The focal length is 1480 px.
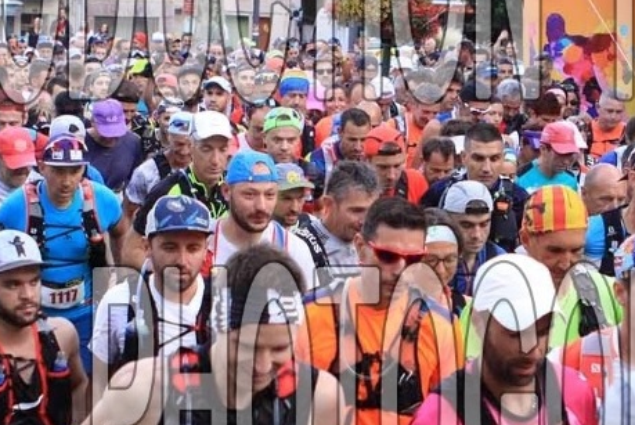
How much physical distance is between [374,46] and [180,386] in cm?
1743

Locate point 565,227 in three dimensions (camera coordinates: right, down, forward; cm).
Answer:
(84, 5, 494)

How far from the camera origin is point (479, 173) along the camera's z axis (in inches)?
295

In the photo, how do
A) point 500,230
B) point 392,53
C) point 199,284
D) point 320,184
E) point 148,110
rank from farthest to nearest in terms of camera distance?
point 392,53
point 148,110
point 320,184
point 500,230
point 199,284

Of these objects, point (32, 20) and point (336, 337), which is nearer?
point (336, 337)

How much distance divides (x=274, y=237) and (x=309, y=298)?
116cm

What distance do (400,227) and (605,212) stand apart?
6.80ft

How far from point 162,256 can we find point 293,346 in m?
1.34

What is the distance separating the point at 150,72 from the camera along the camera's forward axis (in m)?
14.1

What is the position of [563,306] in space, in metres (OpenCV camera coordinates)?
(0.80, 0.30, 4.74)

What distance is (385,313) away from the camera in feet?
14.4

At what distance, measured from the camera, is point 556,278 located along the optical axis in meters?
4.97

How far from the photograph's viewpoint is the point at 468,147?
7.54 m

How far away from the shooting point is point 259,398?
3.46m

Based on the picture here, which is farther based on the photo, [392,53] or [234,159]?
[392,53]

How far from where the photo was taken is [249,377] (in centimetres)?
342

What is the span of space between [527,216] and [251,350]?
197 cm

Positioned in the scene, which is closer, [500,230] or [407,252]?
[407,252]

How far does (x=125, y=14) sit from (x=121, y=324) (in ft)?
93.7

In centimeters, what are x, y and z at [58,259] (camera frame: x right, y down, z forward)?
(-109, 20, 634)

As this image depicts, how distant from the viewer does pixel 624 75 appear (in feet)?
38.0

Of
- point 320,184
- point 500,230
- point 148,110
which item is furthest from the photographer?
point 148,110

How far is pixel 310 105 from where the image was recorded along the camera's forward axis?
13660mm
